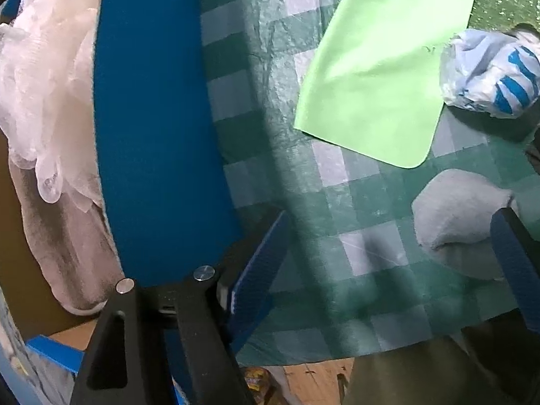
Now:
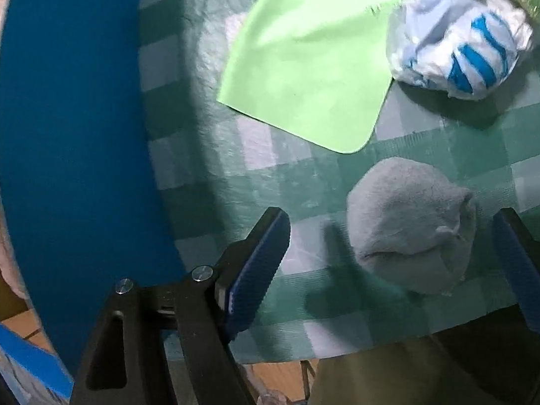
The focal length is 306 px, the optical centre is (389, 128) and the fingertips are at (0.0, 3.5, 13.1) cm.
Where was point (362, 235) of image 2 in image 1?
[432, 231]
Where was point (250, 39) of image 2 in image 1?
[319, 75]
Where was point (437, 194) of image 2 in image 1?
[486, 197]
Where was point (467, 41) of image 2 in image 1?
[506, 73]
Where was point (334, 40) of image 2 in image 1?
[392, 73]
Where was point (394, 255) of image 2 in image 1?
[458, 245]
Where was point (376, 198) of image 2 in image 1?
[440, 201]
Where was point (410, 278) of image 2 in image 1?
[471, 264]
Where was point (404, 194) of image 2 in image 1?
[463, 196]
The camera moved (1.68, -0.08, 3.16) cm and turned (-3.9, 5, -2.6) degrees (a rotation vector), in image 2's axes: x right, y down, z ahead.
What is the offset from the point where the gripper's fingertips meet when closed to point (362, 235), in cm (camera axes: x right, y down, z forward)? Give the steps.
In image 1: (432, 231)
Lens distortion: too large to triangulate
Depth by eye ≈ 11.5 cm
Right of the camera ≈ -1.1 cm
Down from the camera ≈ 4.2 cm
Offset = (right, down, depth) − fingertips = (-1.1, 4.2, 11.5) − (0.0, 3.5, 13.1) = (-1.1, 0.7, -1.6) cm
Is that point where the fingertips would close? yes
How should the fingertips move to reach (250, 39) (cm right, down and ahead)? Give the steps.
In image 1: (319, 75)
Lens distortion: too large to triangulate
Depth by eye ≈ 14.6 cm
Right of the camera ≈ -7.4 cm
Down from the camera ≈ -4.7 cm
Offset = (right, down, depth) − fingertips = (-7.4, -4.7, 14.6) − (0.0, 3.5, 13.1) = (-7.4, -8.2, 1.5) cm
Is that point where the fingertips would close? no
